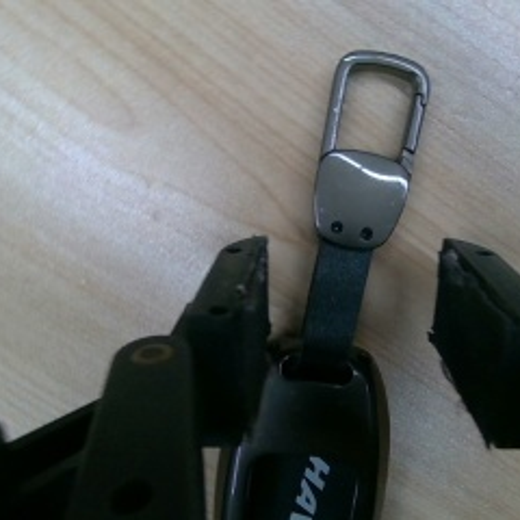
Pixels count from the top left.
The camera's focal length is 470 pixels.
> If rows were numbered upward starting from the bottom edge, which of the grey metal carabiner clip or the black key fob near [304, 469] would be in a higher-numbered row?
the grey metal carabiner clip
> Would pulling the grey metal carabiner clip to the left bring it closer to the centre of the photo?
yes
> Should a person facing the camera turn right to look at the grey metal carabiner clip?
no
